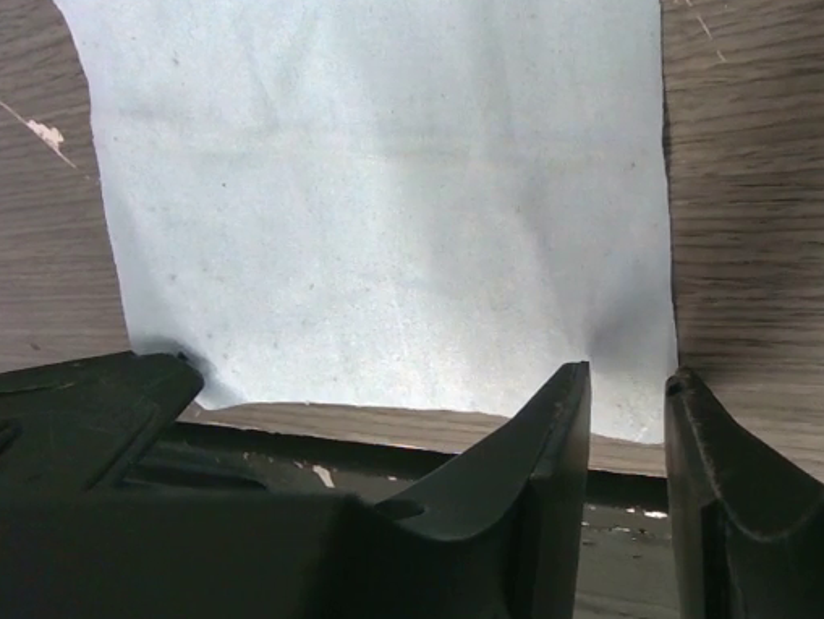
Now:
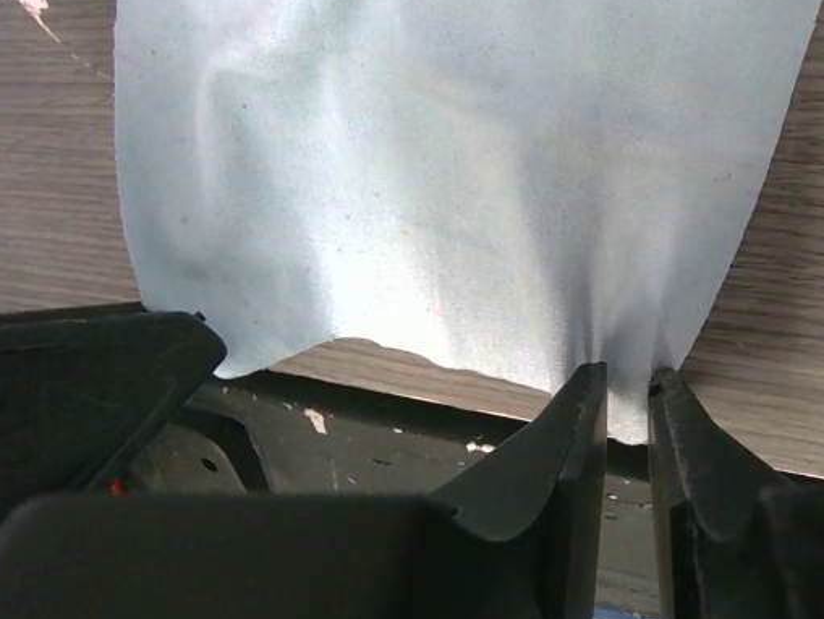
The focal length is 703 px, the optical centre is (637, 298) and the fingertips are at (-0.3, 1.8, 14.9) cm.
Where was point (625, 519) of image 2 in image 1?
[600, 544]
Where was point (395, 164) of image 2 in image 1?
[351, 227]
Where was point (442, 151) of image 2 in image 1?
[389, 206]
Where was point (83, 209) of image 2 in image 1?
[111, 306]
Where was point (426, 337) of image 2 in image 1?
[401, 385]
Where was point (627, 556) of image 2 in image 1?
[609, 580]
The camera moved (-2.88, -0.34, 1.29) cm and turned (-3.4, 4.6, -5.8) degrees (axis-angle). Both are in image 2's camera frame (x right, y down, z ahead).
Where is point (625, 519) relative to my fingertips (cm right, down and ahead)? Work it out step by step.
In image 1: (600, 544)
Lens distortion: small
With the camera's turn undone = (600, 544) rotated by (3.4, -4.6, 5.8) degrees = (522, 492)
Parallax in x = 522 - 625 = -103 px
Pixels from centre = 522 - 637 = -115 px
Depth = (focal length * move right - pixels from centre * move ahead) / parallax = (703 * (-2.88) - (-115) * 1.29) / (-103) = (-2024.64 - (-148.35)) / (-103) = -1876.29 / (-103) = 18.2 cm
Right of the camera = (x - centre x) * depth / focal length = (625 - 637) * 18.2 / 703 = -0.3 cm
Down from the camera = (y - centre y) * depth / focal length = (519 - 298) * 18.2 / 703 = 5.7 cm
Offset = (right, down, depth) - fingertips = (-0.3, 5.7, 18.2) - (-0.3, 1.8, 14.9) = (0.0, 3.9, 3.3) cm
Is that point where the fingertips would close? no
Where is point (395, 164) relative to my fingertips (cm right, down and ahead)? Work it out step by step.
In image 1: (351, 227)
Lens distortion: small
With the camera's turn undone = (351, 227) rotated by (3.4, -4.6, 5.8) degrees = (291, 148)
Parallax in x = 291 - 395 = -104 px
Pixels from centre = 291 - 637 = -346 px
Depth = (focal length * move right - pixels from centre * move ahead) / parallax = (703 * (-2.88) - (-346) * 1.29) / (-104) = (-2024.64 - (-446.34)) / (-104) = -1578.3 / (-104) = 15.2 cm
Right of the camera = (x - centre x) * depth / focal length = (395 - 637) * 15.2 / 703 = -5.2 cm
Down from the camera = (y - centre y) * depth / focal length = (164 - 298) * 15.2 / 703 = -2.9 cm
Offset = (right, down, depth) - fingertips = (-5.2, -2.9, 15.2) - (-0.3, 1.8, 14.9) = (-4.9, -4.7, 0.3) cm
Is that point where the fingertips would close? no
